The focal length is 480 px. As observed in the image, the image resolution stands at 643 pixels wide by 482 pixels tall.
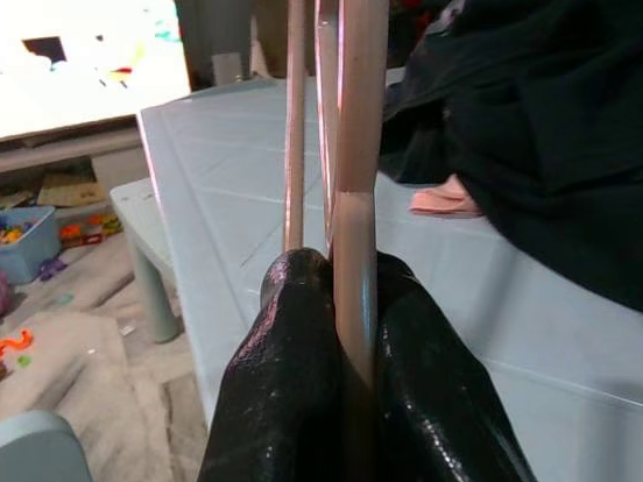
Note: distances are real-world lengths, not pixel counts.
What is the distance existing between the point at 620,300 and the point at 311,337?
226mm

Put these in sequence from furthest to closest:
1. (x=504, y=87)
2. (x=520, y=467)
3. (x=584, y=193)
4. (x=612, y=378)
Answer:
(x=504, y=87) > (x=584, y=193) > (x=612, y=378) > (x=520, y=467)

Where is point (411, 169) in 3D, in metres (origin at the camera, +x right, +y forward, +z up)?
(0.069, 0.366, 0.055)

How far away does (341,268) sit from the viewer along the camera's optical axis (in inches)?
2.80

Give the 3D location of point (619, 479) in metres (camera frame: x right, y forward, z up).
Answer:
(0.099, 0.159, -0.080)

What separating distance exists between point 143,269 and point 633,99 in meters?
1.073

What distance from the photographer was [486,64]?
342mm

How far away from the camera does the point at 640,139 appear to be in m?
0.255

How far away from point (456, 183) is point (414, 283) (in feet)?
0.877

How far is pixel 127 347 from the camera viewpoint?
1240 millimetres

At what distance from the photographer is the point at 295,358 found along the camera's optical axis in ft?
0.199

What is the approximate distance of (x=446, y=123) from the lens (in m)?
0.349

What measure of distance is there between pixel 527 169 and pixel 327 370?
0.257 m

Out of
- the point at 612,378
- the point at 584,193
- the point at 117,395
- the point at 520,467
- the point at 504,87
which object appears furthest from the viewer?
the point at 117,395

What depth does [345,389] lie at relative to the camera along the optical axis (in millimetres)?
66

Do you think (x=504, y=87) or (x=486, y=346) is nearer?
(x=486, y=346)

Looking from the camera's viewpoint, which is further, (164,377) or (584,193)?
(164,377)

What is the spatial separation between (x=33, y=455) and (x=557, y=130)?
0.411 meters

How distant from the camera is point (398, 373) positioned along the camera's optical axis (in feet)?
0.201

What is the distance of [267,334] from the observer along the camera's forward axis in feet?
0.217

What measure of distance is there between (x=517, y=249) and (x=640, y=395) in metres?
0.110

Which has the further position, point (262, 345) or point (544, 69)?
point (544, 69)

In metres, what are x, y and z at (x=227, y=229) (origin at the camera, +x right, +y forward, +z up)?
(-0.066, 0.325, 0.007)
